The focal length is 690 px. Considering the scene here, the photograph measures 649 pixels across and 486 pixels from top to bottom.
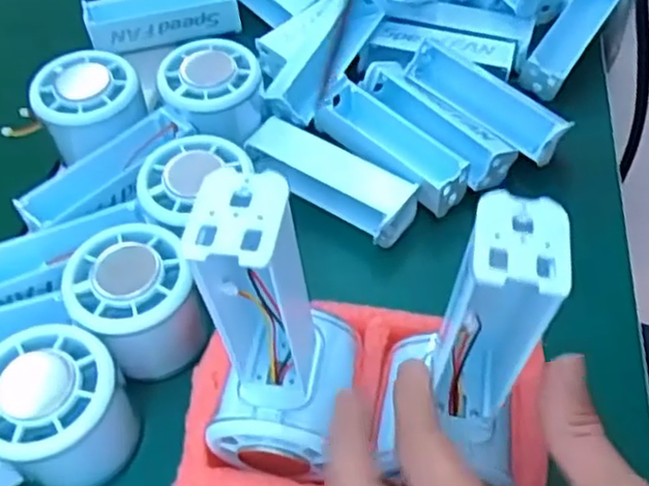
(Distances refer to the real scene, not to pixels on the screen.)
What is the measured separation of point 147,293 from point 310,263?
114 mm

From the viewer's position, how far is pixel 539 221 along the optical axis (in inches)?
7.52

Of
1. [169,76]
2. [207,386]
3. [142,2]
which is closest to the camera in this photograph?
[207,386]

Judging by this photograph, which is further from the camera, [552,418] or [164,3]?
[164,3]

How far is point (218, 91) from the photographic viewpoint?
0.378m

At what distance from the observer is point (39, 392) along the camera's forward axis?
27.7cm

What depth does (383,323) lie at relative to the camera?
308 mm

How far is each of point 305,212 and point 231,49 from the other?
10.3cm

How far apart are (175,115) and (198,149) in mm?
44

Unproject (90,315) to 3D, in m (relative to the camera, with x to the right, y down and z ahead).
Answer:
(-0.099, 0.031, 0.298)

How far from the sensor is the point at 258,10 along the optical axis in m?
0.489

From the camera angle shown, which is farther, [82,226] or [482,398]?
[82,226]

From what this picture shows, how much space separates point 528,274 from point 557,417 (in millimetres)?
67

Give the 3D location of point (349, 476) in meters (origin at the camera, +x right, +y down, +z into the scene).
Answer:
(0.008, 0.077, 0.228)

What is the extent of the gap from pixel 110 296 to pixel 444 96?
22.9 centimetres

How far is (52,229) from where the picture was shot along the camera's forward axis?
348 mm

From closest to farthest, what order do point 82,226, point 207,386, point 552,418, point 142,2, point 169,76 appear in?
point 552,418 < point 207,386 < point 82,226 < point 169,76 < point 142,2

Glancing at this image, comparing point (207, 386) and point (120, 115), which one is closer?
point (207, 386)

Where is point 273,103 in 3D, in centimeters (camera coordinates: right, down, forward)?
(-3.1, -8.4, 42.0)

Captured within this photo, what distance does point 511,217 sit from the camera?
0.631 feet

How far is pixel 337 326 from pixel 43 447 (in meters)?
0.122

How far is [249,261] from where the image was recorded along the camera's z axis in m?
0.184

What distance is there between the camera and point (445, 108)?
0.406 meters
